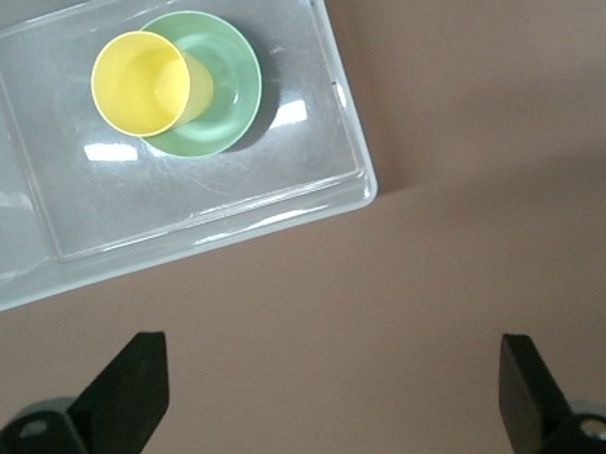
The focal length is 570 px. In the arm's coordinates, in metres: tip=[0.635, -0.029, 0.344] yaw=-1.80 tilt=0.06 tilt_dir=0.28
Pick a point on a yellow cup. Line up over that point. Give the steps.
Yellow cup: at (152, 86)
Going straight down, the gripper lands at: (370, 210)
Error right in the image ≈ -0.188 m
Error up in the image ≈ 0.114 m
Image right, in the arm's axes = (cos(yaw), sin(yaw)) = (cos(-1.80), sin(-1.80)) = (-0.227, -0.974)
Image up, in the arm's axes = (-sin(yaw), cos(yaw)) = (0.974, -0.227)
Move = error right · image right + error up · image up = -0.188 · (-0.227, -0.974) + 0.114 · (0.974, -0.227) = (0.154, 0.157) m
New position = tip + move = (0.635, -0.029) + (0.154, 0.157) = (0.789, 0.128) m
Length of the move = √(0.154² + 0.157²) = 0.220 m
Lined up to begin with (within 0.02 m)? 0.220 ≥ 0.02, so no
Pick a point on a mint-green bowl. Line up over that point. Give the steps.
Mint-green bowl: at (205, 35)
Going straight down, the gripper lands at: (370, 210)
Error right in the image ≈ -0.143 m
Error up in the image ≈ 0.159 m
Image right, in the arm's axes = (cos(yaw), sin(yaw)) = (cos(-1.80), sin(-1.80)) = (-0.227, -0.974)
Image up, in the arm's axes = (-sin(yaw), cos(yaw)) = (0.974, -0.227)
Move = error right · image right + error up · image up = -0.143 · (-0.227, -0.974) + 0.159 · (0.974, -0.227) = (0.187, 0.103) m
New position = tip + move = (0.635, -0.029) + (0.187, 0.103) = (0.822, 0.074) m
Length of the move = √(0.187² + 0.103²) = 0.213 m
Lined up to begin with (within 0.02 m)? 0.213 ≥ 0.02, so no
